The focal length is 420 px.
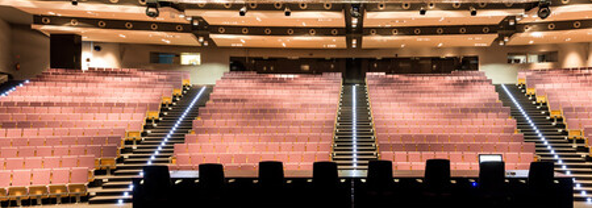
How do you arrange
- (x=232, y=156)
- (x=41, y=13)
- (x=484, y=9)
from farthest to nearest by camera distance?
(x=41, y=13) > (x=484, y=9) > (x=232, y=156)

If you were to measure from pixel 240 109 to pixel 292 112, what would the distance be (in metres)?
1.29

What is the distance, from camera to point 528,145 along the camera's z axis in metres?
7.10

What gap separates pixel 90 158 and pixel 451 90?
9161mm

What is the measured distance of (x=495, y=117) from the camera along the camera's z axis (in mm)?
8875

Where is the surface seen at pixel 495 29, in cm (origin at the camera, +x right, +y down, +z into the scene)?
(663, -248, 1337)

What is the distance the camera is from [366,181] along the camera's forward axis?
427cm

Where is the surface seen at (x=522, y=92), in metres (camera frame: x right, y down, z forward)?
(6.99, -0.35, 12.24)

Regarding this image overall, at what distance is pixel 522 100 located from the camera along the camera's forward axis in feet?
36.6

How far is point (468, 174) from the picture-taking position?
4.15 meters

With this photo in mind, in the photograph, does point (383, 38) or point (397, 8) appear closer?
point (397, 8)

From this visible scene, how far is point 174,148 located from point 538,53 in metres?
14.4

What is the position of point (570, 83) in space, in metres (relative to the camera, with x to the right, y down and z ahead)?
(8.05, -0.61, 11.48)

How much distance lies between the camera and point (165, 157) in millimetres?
8197

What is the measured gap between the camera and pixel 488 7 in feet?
35.5

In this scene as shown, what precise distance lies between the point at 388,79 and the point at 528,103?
14.3 feet

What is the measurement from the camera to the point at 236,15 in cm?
1219

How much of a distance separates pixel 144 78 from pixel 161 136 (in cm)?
534

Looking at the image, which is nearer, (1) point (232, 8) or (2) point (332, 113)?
(2) point (332, 113)

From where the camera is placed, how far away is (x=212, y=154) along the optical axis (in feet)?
24.2

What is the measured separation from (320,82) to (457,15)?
474cm

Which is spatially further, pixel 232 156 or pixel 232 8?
pixel 232 8

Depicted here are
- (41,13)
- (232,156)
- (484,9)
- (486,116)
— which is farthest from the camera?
(41,13)
